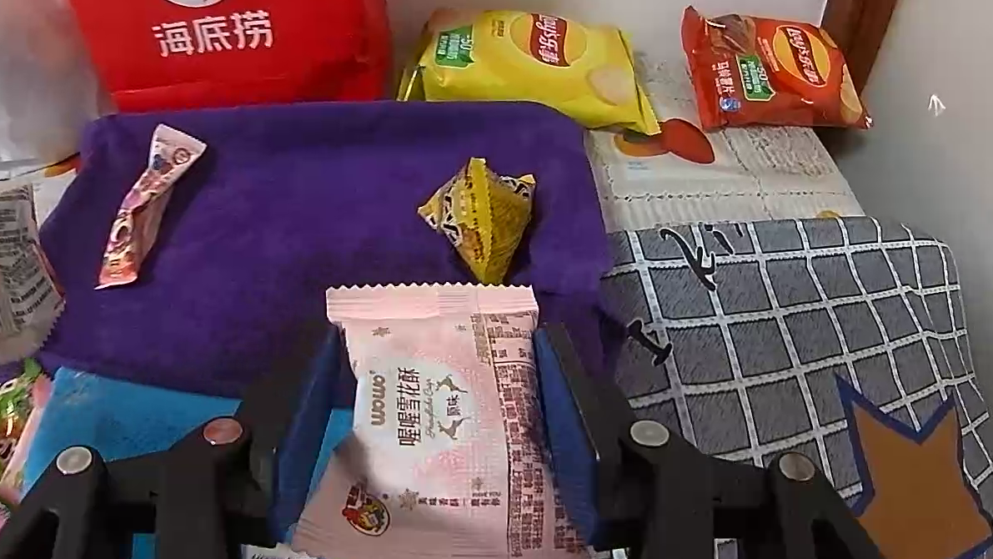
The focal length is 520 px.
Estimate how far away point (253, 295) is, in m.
0.275
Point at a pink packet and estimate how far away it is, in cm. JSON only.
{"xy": [437, 489], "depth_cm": 8.5}
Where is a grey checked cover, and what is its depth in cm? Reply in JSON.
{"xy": [752, 319], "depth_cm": 25.0}
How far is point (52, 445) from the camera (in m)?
0.156
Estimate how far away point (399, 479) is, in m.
0.086
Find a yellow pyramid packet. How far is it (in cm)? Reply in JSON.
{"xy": [478, 210], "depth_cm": 24.2}
